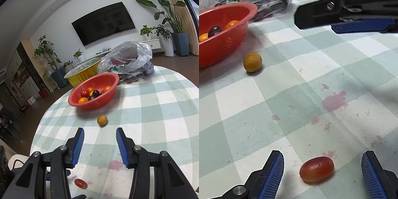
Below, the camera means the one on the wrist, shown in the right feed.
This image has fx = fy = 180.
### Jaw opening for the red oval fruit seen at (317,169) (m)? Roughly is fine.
0.03 meters.

